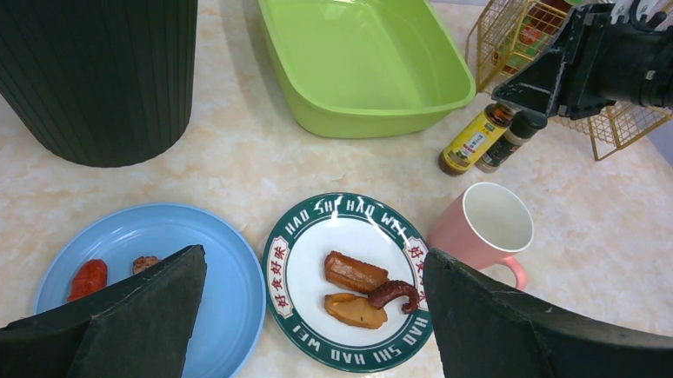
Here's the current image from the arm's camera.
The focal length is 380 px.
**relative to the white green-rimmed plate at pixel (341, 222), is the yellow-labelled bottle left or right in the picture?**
Right.

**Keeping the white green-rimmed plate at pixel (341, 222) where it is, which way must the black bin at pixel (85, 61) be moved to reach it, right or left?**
Right.

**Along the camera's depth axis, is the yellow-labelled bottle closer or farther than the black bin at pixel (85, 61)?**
Farther.

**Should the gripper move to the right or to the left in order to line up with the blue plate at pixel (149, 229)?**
Left.

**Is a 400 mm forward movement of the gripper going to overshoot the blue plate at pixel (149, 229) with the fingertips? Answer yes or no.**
Yes.

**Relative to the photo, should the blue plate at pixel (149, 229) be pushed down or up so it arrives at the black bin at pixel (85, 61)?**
Up.

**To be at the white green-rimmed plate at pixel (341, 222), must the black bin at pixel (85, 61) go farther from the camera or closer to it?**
Farther.

